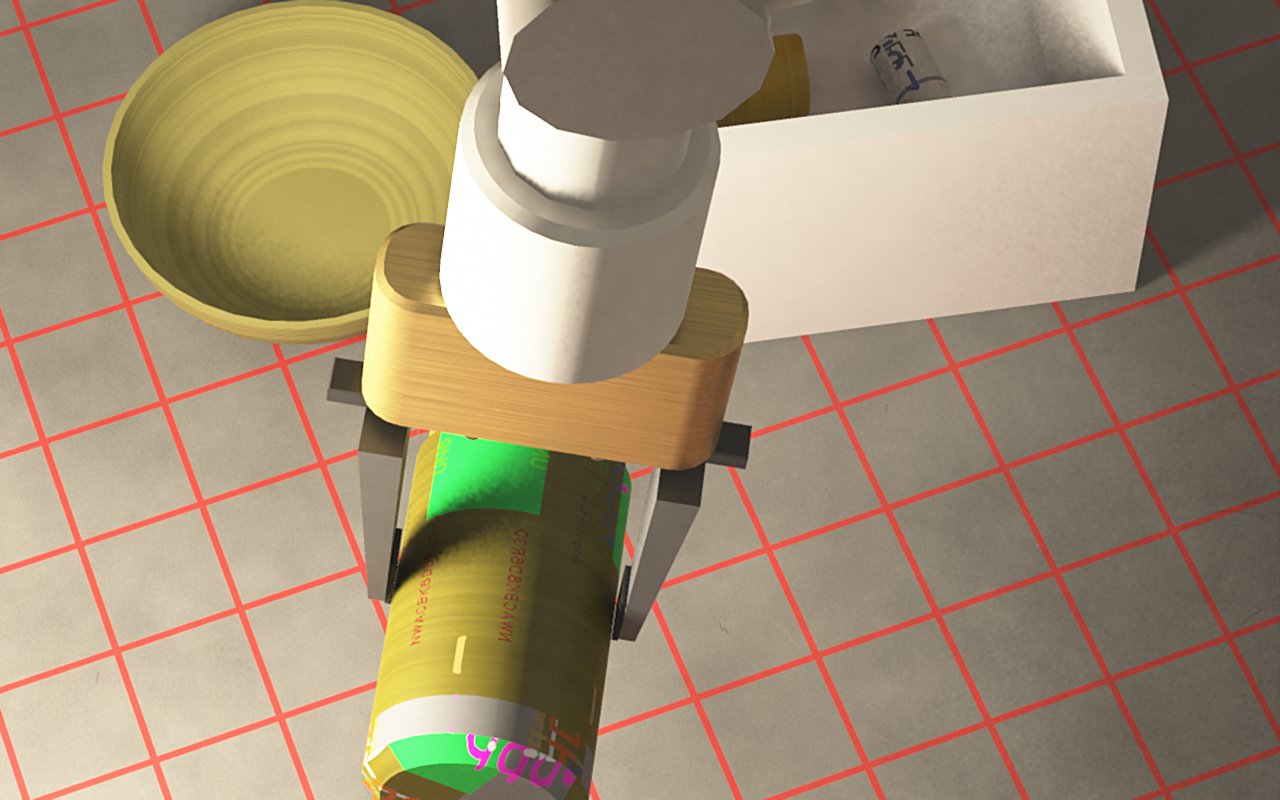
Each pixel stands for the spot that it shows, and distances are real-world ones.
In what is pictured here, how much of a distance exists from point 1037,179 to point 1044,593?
0.144 metres

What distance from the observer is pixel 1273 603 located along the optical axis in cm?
131.8

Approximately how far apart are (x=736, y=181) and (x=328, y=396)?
30.7cm

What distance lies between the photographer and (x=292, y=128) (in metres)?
1.417

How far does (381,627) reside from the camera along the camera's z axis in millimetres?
1318

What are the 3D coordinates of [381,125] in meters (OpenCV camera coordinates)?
(-0.096, -0.102, 1.413)

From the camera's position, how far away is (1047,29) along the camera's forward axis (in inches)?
55.95

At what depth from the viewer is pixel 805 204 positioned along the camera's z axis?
130.4 cm

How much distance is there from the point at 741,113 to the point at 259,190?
0.595 ft

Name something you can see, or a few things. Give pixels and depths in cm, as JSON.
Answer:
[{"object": "bowl", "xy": [284, 163], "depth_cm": 141.4}]

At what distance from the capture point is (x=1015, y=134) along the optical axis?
1.286m

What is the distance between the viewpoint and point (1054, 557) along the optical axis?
52.29 inches

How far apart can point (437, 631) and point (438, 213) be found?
355 mm

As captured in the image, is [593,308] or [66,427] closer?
[593,308]

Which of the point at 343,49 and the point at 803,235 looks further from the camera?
the point at 343,49

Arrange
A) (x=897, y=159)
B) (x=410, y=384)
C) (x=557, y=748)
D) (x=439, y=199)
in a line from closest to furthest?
1. (x=410, y=384)
2. (x=557, y=748)
3. (x=897, y=159)
4. (x=439, y=199)

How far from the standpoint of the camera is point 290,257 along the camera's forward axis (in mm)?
1393

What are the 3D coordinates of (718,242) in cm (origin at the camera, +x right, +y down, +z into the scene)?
(2.7, -5.5, 131.6)
